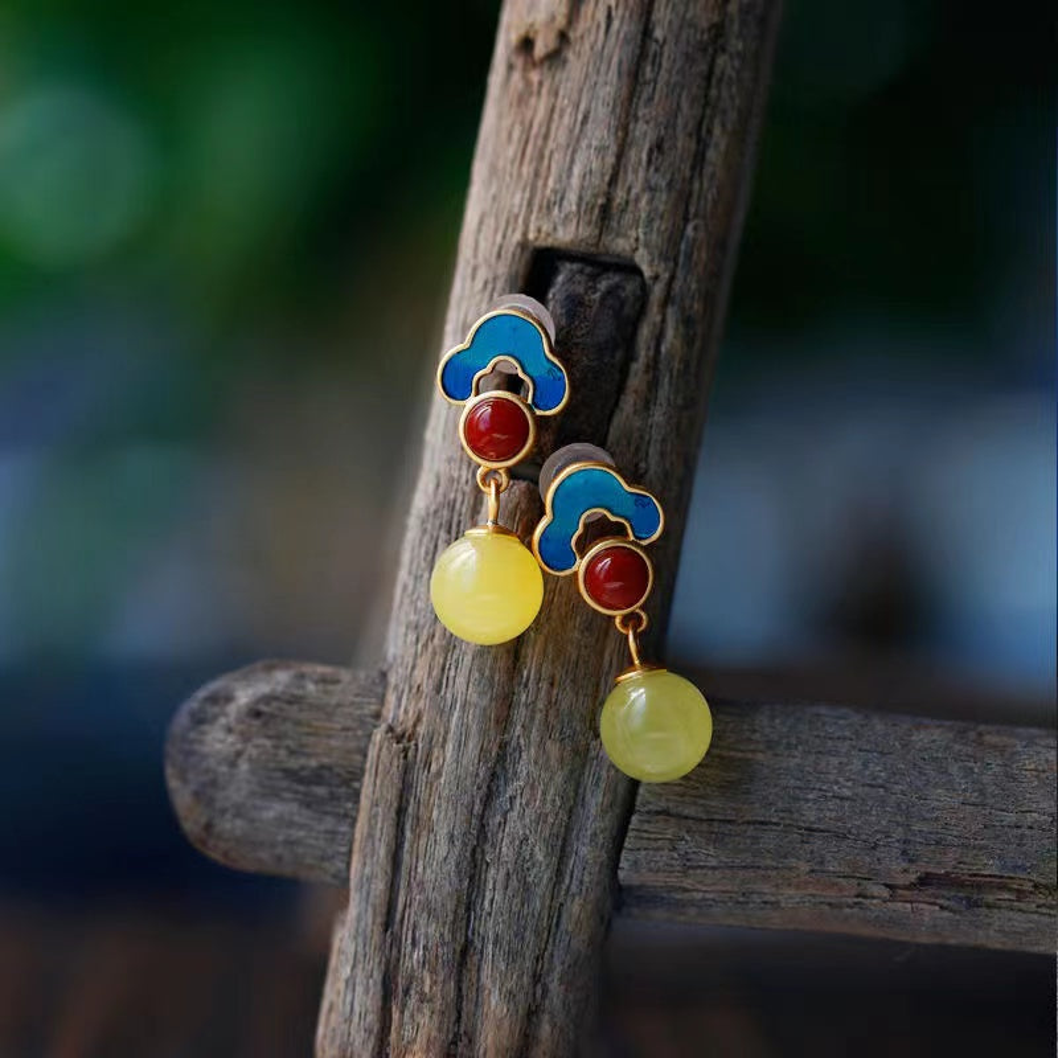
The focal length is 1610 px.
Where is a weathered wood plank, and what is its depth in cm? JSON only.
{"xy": [274, 767], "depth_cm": 13.0}
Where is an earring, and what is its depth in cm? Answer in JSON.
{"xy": [496, 443], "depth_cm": 11.9}
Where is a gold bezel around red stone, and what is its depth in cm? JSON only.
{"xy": [520, 406], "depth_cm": 11.9}
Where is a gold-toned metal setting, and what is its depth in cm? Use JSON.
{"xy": [507, 359], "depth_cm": 12.1}
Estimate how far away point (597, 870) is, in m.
0.127
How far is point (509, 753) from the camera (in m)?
0.126
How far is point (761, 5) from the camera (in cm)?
13.2
